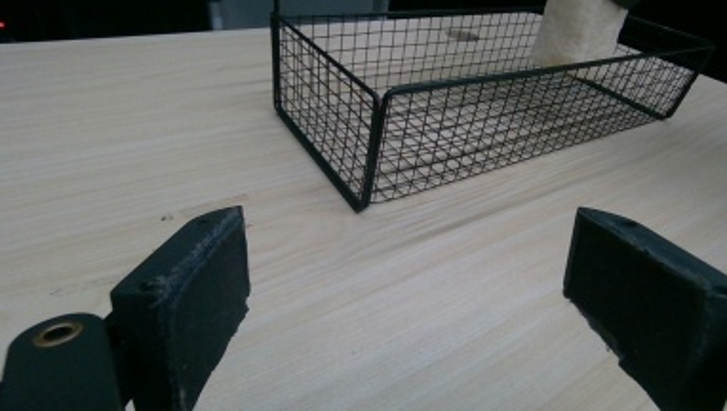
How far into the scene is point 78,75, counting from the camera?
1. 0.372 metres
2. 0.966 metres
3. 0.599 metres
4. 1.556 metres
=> 1.
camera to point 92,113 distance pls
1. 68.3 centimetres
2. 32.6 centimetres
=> 2.
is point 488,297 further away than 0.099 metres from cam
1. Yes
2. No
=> 1.
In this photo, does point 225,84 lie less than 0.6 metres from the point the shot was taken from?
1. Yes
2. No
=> 1.
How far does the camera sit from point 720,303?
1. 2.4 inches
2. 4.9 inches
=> 1.
